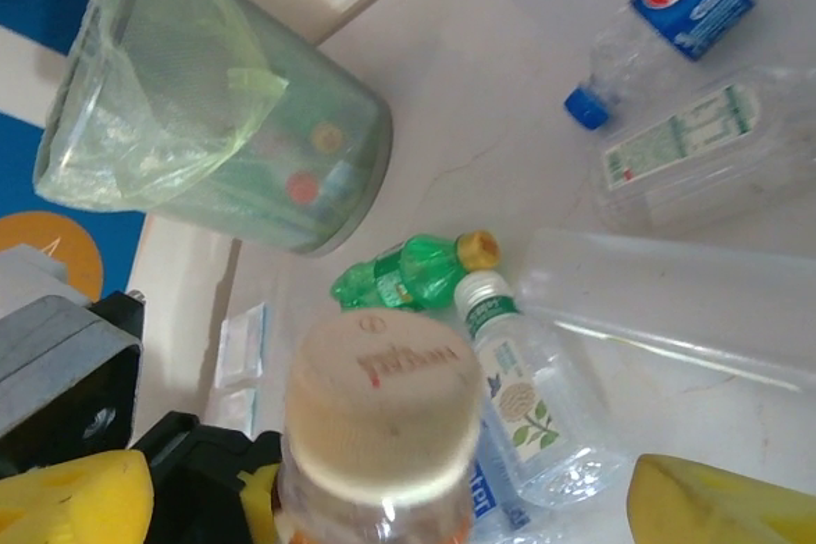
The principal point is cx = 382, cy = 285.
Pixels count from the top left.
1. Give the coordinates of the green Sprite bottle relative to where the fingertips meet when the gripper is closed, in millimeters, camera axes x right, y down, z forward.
(23, -39, 323)
